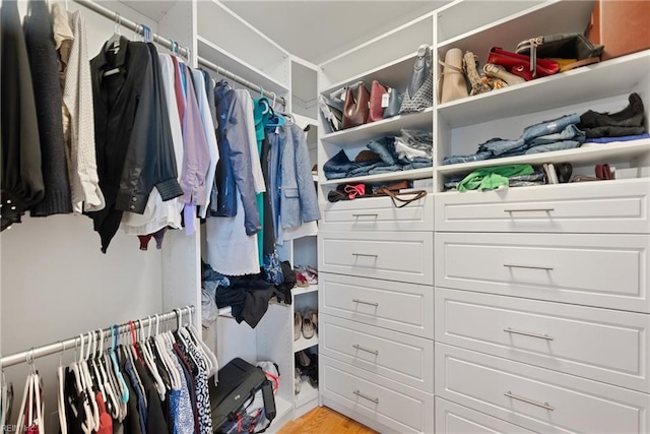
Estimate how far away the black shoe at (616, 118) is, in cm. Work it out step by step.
Edge pixels: (579, 116), (644, 112)
True size across the line of sight ≈ 26.1 cm
Size in pixels = √((644 − 579)² + (116 − 112)²) = 65 px
Focal length ≈ 280 px
Depth = focal length × true size / size in pixels = 280 × 26.1 / 65 = 112.4 cm
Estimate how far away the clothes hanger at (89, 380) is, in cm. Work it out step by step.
Edge pixels: (88, 332), (92, 430)
True size across the line of sight ≈ 30.4 cm
Size in pixels = √((92 − 88)² + (430 − 332)²) = 98 px
Depth = focal length × true size / size in pixels = 280 × 30.4 / 98 = 86.9 cm
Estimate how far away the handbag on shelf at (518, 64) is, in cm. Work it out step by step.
Edge pixels: (487, 56), (557, 73)
True size across the line of sight ≈ 31.3 cm
Size in pixels = √((557 − 487)² + (73 − 56)²) = 72 px
Depth = focal length × true size / size in pixels = 280 × 31.3 / 72 = 121.7 cm
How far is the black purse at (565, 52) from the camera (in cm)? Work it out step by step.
Edge pixels: (516, 53), (603, 48)
True size across the line of sight ≈ 34.9 cm
Size in pixels = √((603 − 516)² + (53 − 48)²) = 87 px
Depth = focal length × true size / size in pixels = 280 × 34.9 / 87 = 112.3 cm
